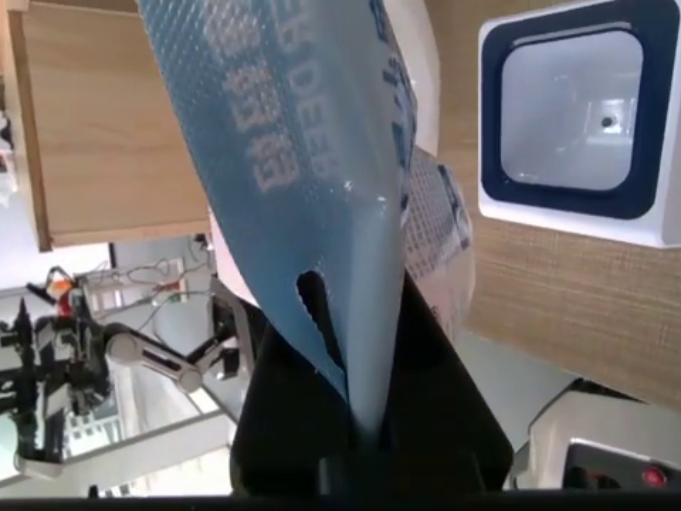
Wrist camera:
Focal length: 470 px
What distance is the spot at pixel 70,337 from the camera at? Report lengths in centimetres.
Roughly 173.6 centimeters
Looking at this photo, what's the depth of the spot at pixel 322,136? Report lengths in centimetres.
Roughly 6.5 centimeters
Depth-wise, which is further back, the spot at pixel 288,104 or the spot at pixel 634,456?
The spot at pixel 634,456
Now find how far the spot at pixel 325,105 is from the spot at pixel 288,104. Report lengths in centimetres.
Roughly 0.5 centimeters
Range to the spot at pixel 302,88? Report lengths in centimetres.
Roughly 6.4 centimeters
